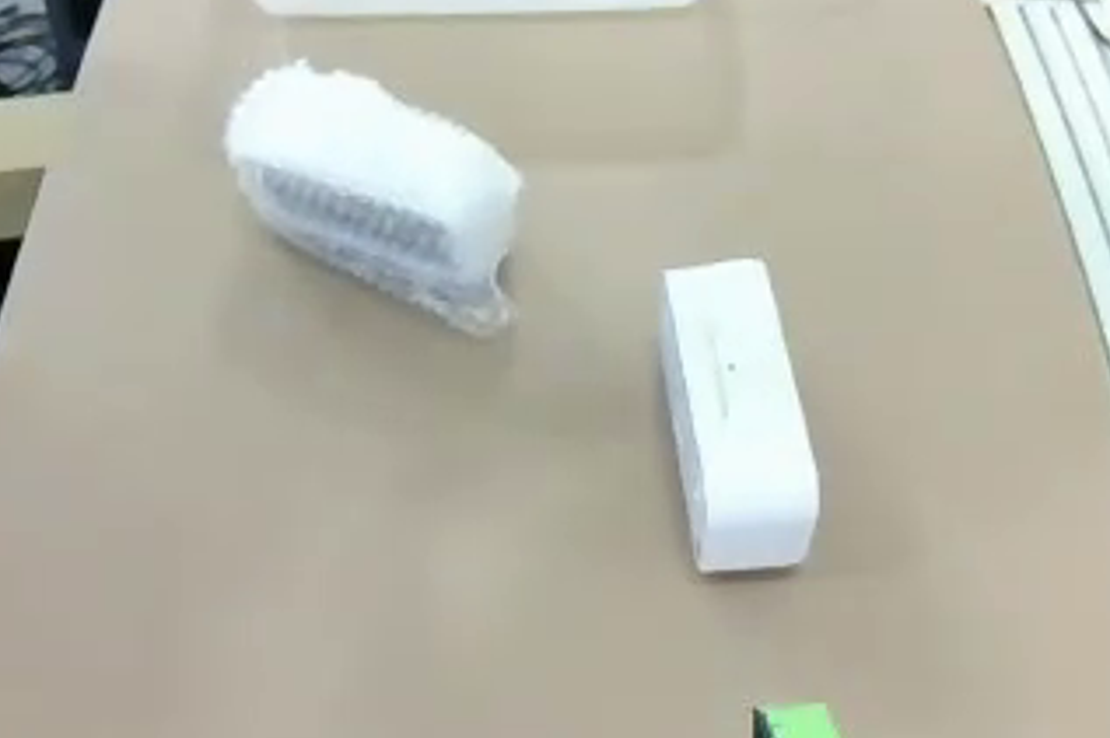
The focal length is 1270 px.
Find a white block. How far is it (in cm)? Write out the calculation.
Pixel: (733, 396)
Opposite edges: (714, 267), (764, 568)
Apparent size = sqrt((764 - 714)^2 + (568 - 267)^2) = 305 px
True size: about 13.7 cm
Depth = focal length * true size / apparent size = 1270 * 13.7 / 305 = 57.0 cm
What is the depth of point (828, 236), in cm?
65.6
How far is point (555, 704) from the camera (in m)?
0.531
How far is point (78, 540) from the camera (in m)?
0.601
